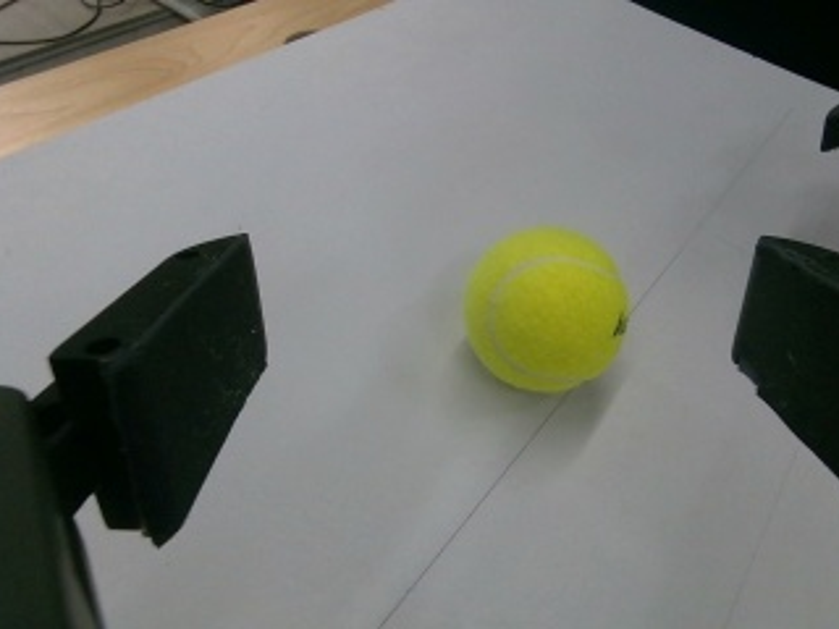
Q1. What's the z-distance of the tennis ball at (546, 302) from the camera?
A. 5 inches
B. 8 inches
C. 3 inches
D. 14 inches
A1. B.

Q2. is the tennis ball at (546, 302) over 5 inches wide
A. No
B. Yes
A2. A.

